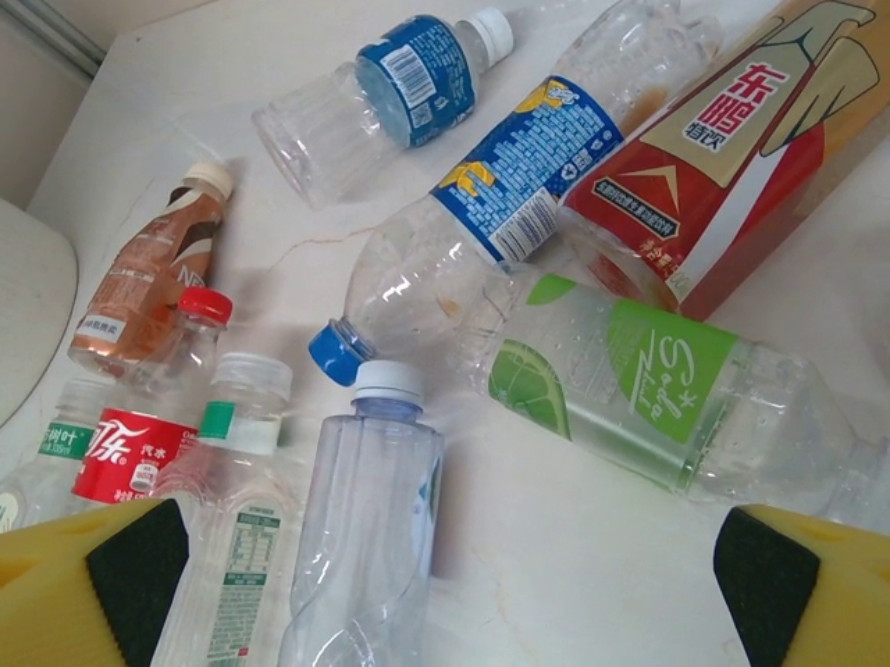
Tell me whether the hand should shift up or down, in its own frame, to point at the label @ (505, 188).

Go up.

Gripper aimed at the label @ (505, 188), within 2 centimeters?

No

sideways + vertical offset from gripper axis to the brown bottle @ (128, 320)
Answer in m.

It's 0.192 meters left and 0.067 meters down.

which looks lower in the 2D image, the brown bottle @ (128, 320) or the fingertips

In the 2D image, the fingertips appear lower than the brown bottle @ (128, 320).

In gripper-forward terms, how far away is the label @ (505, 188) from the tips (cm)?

The label @ (505, 188) is 16.9 centimeters ahead.

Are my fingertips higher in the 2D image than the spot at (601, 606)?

Yes.

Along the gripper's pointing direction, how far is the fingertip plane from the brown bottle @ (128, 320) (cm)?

It's 22.4 centimeters.

